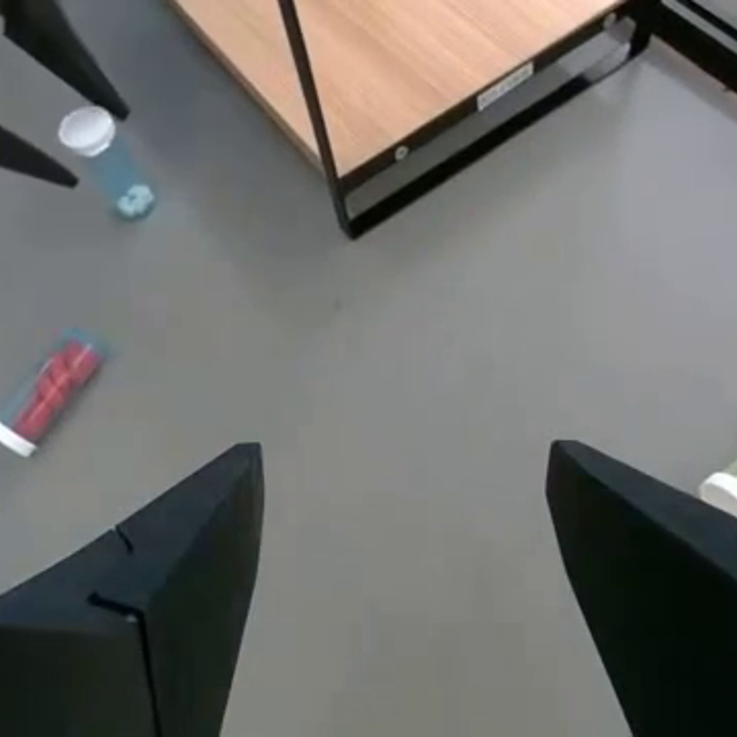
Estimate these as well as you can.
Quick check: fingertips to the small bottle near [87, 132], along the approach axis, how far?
About 9.4 inches.
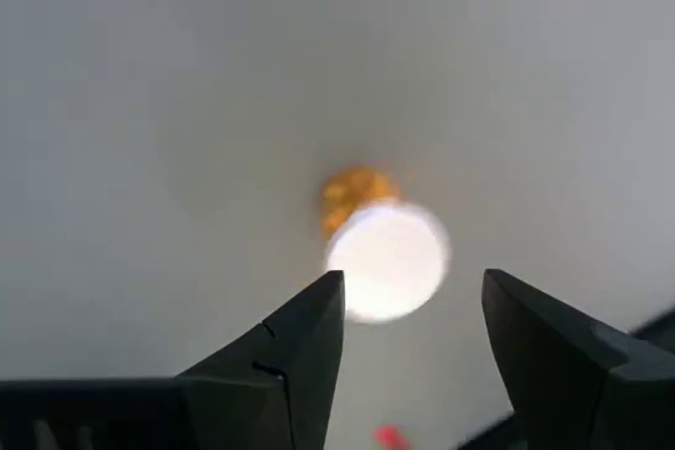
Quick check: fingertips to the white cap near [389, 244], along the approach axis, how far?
About 1.0 inches.
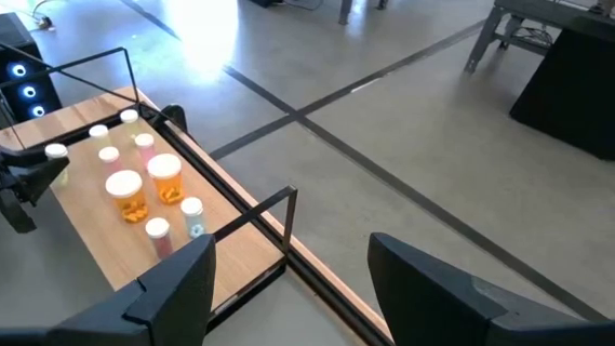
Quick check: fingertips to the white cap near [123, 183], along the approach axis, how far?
About 13.3 inches.
